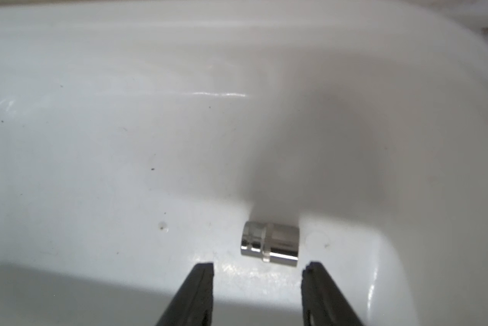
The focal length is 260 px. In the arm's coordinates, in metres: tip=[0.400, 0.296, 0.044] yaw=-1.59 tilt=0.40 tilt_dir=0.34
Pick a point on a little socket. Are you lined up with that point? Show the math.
Little socket: at (270, 242)
Where the gripper would land: (259, 247)
Gap right in the image ≈ 0.006 m
Gap up in the image ≈ 0.003 m
Image right, in the arm's axes = (cos(yaw), sin(yaw)) = (cos(-1.59), sin(-1.59)) = (-0.019, -1.000)
Image up, in the arm's axes = (-sin(yaw), cos(yaw)) = (1.000, -0.019)
Move = gap right · image right + gap up · image up = 0.006 · (-0.019, -1.000) + 0.003 · (1.000, -0.019) = (0.003, -0.006) m
New position = tip + move = (0.400, 0.296) + (0.003, -0.006) = (0.403, 0.290) m
Distance to move = √(0.003² + (-0.006)²) = 0.007 m
Lined up (within 0.02 m)? 0.007 < 0.02, so yes
